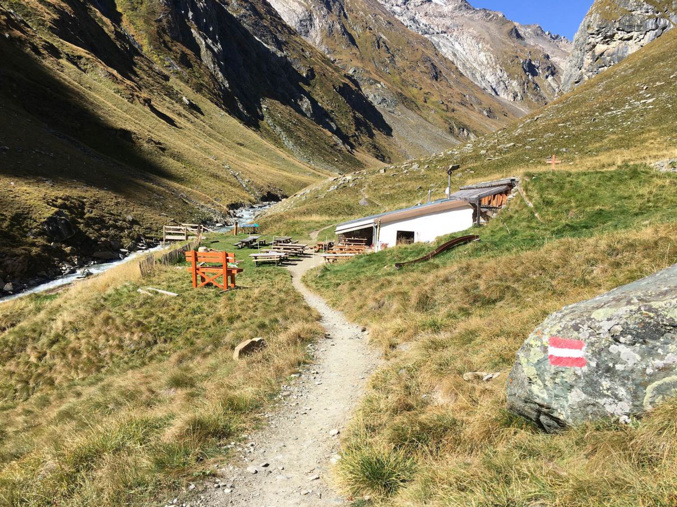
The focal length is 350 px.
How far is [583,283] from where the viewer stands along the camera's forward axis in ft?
32.3

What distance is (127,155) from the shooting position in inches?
2313

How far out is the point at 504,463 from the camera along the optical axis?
4199 mm

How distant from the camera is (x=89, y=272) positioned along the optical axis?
2703cm

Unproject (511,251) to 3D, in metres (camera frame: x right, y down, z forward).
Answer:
(7.39, -0.07, 15.08)

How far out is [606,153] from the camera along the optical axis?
29234 mm

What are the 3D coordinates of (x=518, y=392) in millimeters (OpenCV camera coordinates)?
(2465, 1905, 4840)

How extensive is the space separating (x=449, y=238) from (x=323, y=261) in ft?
33.0

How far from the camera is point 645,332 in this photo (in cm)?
401

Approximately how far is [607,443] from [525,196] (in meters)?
20.2

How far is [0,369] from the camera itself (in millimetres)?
14156

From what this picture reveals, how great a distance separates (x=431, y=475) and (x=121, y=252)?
1378 inches

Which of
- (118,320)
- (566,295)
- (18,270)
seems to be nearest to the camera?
(566,295)

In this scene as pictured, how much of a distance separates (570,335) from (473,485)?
7.21 ft

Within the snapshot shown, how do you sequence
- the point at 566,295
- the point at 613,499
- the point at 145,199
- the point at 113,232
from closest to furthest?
the point at 613,499 < the point at 566,295 < the point at 113,232 < the point at 145,199

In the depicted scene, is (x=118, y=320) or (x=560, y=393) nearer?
(x=560, y=393)

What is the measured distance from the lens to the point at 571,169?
72.6 feet

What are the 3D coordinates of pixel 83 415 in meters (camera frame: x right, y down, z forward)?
(-6.07, 3.87, 8.42)

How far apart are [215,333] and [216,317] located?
1.39 metres

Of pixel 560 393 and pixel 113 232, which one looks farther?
pixel 113 232

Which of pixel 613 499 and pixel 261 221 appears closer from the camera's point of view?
pixel 613 499

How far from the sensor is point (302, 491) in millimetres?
5043

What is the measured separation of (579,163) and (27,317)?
33301mm
